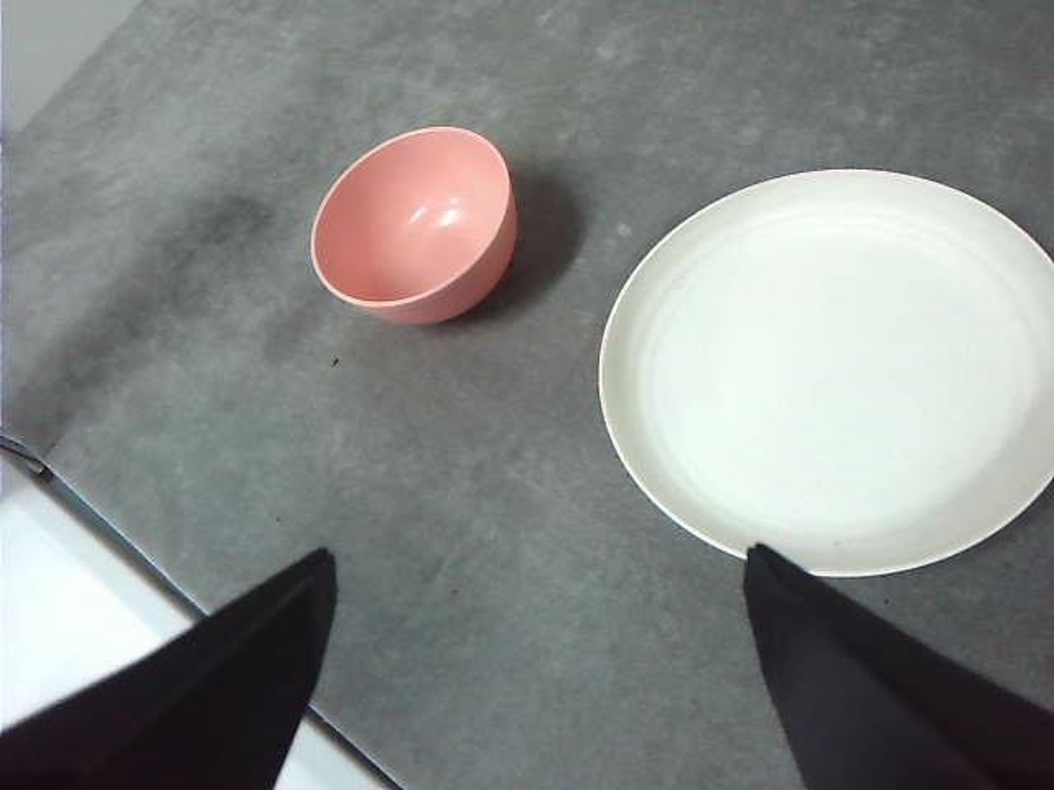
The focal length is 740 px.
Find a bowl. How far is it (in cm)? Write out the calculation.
Position in the image: (415, 226)
Endpoints: (313, 225), (516, 225)
Span in the image = 516 - 313 = 203 px
True span: about 11.9 cm
Distance from the camera = focal length * true span / span in the image = 740 * 11.9 / 203 = 43.4 cm
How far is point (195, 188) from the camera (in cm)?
56.6
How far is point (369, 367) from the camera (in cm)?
43.9
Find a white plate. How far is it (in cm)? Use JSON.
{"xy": [829, 361], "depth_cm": 34.9}
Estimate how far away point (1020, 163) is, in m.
0.366
